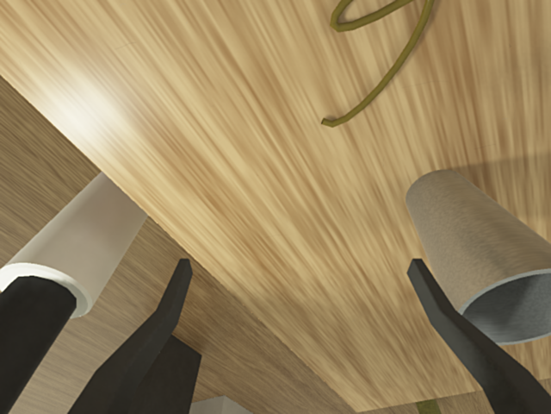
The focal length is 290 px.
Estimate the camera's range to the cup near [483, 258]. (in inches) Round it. I'd say 6 inches.
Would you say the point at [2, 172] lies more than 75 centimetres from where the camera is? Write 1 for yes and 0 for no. 1
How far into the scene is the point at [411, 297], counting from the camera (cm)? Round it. Its depth is about 32 centimetres.
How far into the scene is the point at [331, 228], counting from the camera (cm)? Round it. 26 centimetres, roughly.
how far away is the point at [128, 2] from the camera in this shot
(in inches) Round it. 6 inches or so.
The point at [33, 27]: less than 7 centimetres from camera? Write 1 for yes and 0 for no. 0
